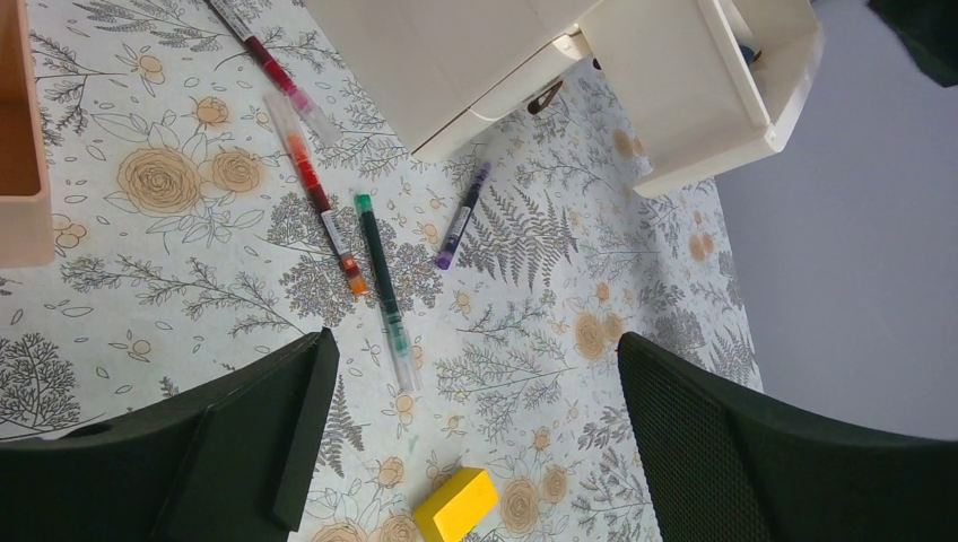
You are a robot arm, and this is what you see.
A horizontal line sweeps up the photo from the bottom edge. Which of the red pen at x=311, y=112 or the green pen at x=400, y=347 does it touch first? The green pen
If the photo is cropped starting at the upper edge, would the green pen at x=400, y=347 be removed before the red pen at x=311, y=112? No
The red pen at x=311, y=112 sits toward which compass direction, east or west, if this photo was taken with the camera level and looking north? West
